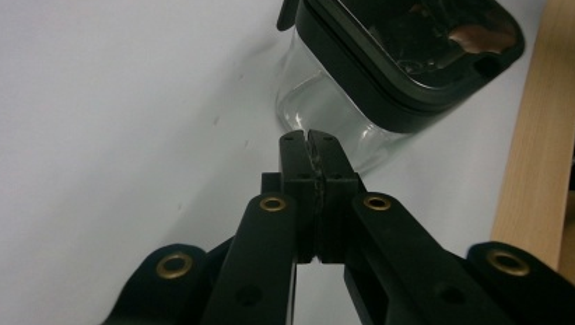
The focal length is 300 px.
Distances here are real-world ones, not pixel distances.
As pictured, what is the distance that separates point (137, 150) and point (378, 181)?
14.0 cm

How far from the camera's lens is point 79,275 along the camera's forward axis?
136 millimetres

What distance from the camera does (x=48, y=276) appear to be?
0.133m

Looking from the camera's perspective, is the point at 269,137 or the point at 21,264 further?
the point at 269,137

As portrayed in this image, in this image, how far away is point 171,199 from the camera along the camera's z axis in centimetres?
15.7

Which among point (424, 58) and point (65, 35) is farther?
point (65, 35)

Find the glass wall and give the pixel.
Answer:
(322, 112)

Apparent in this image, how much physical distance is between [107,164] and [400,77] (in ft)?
0.480

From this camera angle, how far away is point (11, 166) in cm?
14.7

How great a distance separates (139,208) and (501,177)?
22.9 cm

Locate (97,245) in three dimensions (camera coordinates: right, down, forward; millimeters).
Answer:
(-90, 39, 142)

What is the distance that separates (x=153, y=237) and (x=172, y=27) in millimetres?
137

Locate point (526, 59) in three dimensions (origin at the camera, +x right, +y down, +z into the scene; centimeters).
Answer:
(20.9, -9.0, 26.6)

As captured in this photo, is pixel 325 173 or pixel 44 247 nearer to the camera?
pixel 325 173

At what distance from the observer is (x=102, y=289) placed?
0.135 metres

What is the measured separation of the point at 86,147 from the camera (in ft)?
0.518

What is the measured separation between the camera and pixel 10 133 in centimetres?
15.3

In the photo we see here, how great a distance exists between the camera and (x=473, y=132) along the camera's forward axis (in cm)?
21.9
